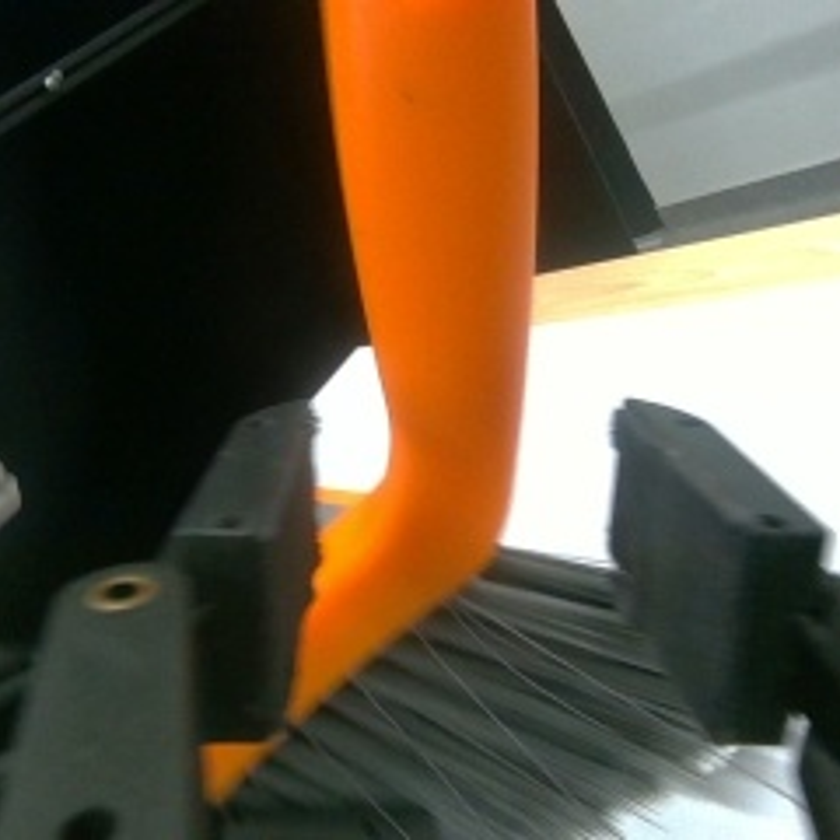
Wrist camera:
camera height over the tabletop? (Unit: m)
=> Around 0.220 m
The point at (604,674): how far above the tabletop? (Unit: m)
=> Around 0.000 m
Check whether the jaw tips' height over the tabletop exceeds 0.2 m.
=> No
